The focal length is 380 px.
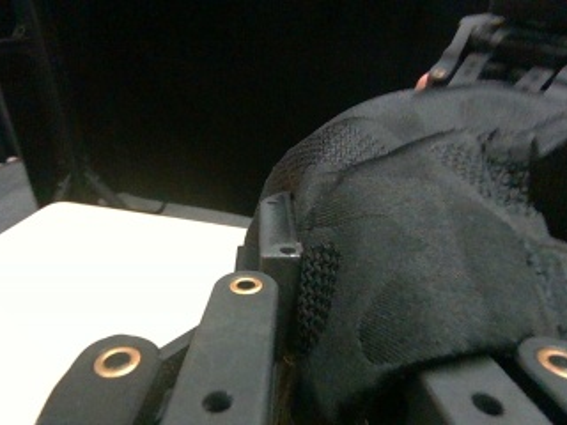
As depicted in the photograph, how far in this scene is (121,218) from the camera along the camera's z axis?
22.92 inches

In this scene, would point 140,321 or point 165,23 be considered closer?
point 140,321

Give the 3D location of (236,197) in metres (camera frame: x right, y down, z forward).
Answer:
(-0.150, -0.048, 1.207)

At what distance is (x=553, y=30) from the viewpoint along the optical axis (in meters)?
0.192

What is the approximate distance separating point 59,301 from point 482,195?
1.520 feet

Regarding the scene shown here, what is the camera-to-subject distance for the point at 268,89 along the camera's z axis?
101.1 centimetres

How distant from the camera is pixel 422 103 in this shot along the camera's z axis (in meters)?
0.098

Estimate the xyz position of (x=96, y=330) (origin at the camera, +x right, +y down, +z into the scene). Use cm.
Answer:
(-19.5, 12.3, 38.6)

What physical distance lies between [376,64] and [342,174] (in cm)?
90.9

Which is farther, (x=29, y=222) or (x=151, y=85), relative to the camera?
(x=151, y=85)

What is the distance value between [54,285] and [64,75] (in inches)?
32.78

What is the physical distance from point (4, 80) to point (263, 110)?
2.701 ft

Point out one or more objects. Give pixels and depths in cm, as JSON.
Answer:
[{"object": "cloth", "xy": [419, 257], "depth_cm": 6.8}]

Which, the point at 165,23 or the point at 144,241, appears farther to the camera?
the point at 165,23

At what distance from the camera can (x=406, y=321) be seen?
0.062 metres

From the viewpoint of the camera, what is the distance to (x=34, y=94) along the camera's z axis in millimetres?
1140

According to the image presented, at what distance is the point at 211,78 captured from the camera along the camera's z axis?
1043mm

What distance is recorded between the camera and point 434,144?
0.082 meters
